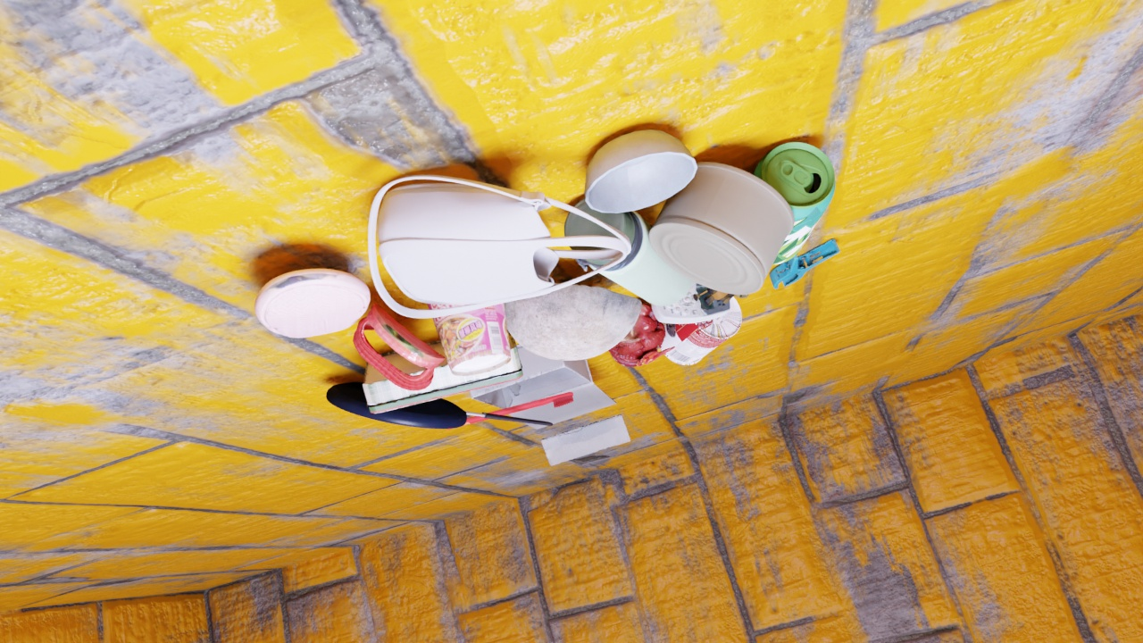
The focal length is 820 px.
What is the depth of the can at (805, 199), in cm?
88.2
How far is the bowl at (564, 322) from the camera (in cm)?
100.4
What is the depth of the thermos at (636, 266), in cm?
90.9
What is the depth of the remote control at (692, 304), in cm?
116.8
